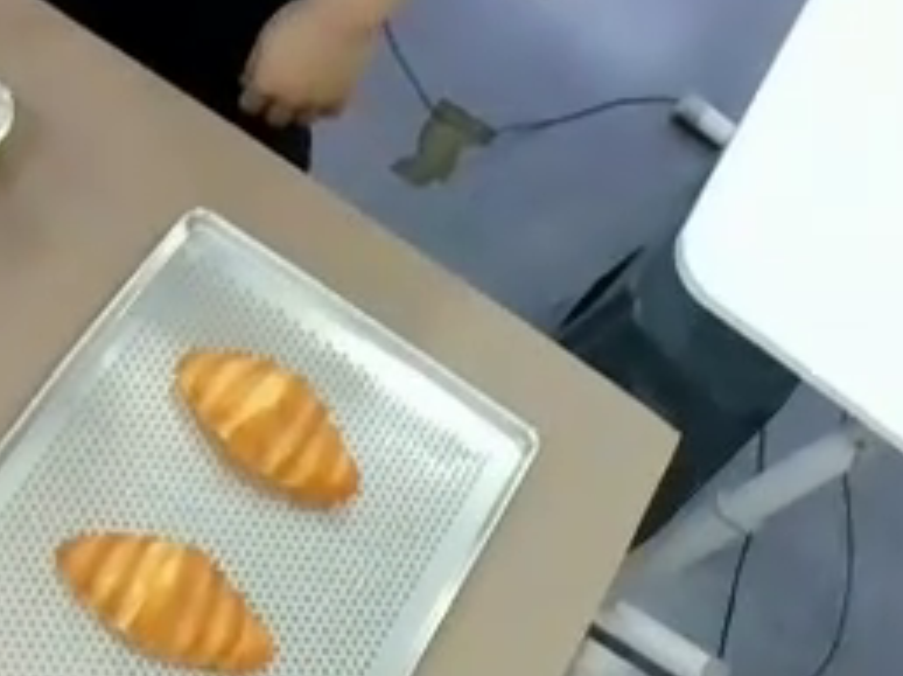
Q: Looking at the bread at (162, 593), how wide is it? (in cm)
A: 6.9 centimetres
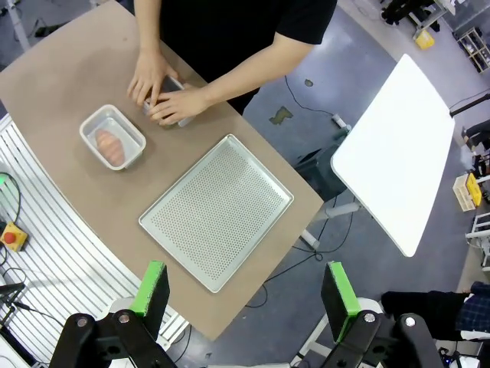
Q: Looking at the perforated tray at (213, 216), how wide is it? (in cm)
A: 40.2 centimetres
